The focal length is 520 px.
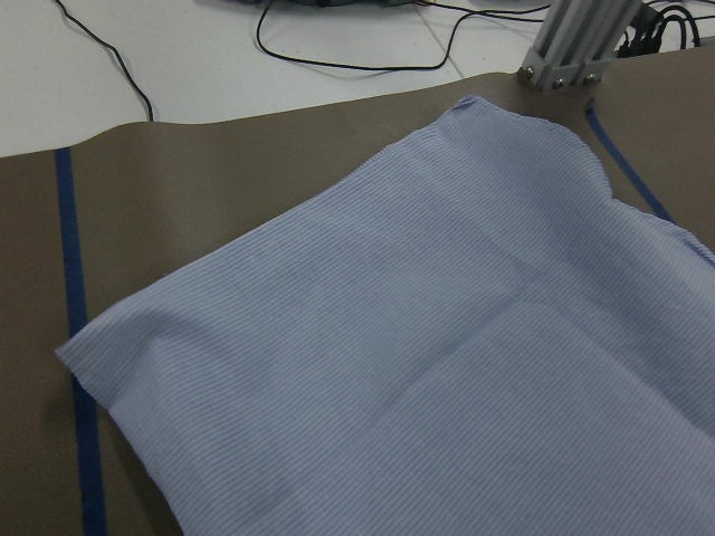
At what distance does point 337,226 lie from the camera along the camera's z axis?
0.343m

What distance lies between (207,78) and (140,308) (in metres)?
0.366

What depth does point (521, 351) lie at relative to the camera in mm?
308

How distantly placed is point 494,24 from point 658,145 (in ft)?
1.110

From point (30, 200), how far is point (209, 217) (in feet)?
0.367

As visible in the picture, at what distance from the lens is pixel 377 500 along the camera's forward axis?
0.831 feet

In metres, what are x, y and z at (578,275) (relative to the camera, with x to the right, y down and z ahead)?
(0.145, 0.003, 0.343)

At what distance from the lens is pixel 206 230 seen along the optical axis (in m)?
0.331

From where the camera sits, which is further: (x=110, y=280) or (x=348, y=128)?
(x=348, y=128)

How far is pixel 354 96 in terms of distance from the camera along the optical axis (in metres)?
0.579

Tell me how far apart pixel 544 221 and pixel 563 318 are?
7.6cm

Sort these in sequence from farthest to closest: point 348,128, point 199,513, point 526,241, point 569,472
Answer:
point 348,128 → point 526,241 → point 569,472 → point 199,513

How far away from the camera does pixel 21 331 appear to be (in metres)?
0.282

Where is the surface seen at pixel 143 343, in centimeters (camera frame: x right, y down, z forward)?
(-11.6, 3.9, 28.0)

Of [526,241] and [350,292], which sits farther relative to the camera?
[526,241]

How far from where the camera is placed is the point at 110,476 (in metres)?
0.249

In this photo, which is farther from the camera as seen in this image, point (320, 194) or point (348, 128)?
point (348, 128)

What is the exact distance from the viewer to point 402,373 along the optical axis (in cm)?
29.1

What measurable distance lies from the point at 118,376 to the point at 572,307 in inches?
10.63

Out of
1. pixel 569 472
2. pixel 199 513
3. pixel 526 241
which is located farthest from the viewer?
pixel 526 241

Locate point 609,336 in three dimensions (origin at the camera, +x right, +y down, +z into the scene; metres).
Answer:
(0.155, 0.041, 0.320)

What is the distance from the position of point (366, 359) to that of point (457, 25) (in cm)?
53.3

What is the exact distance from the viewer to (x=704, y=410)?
0.988ft
